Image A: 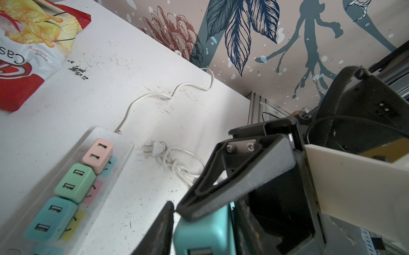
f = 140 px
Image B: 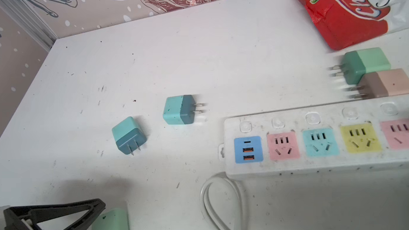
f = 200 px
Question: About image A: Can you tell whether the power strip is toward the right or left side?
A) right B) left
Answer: B

